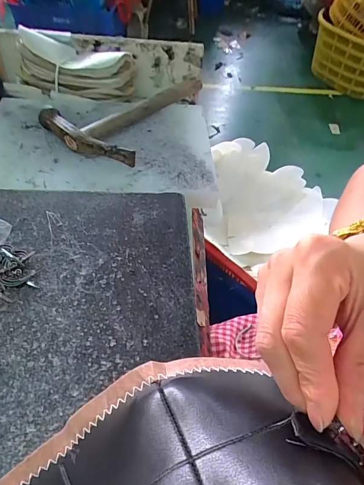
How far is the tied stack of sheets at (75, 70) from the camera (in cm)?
51.4
